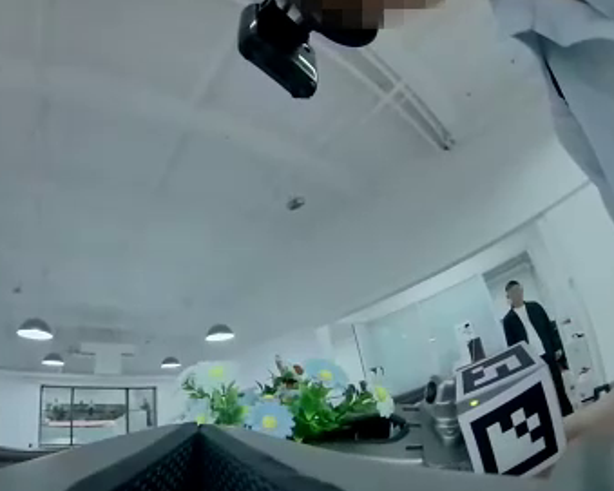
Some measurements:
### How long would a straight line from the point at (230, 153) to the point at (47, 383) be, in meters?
approximately 6.666 m

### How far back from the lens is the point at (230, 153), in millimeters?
approximately 3001 mm

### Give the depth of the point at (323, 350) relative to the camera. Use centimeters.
approximately 487.1 cm

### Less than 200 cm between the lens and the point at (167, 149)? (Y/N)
N

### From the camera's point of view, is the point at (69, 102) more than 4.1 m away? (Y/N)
N

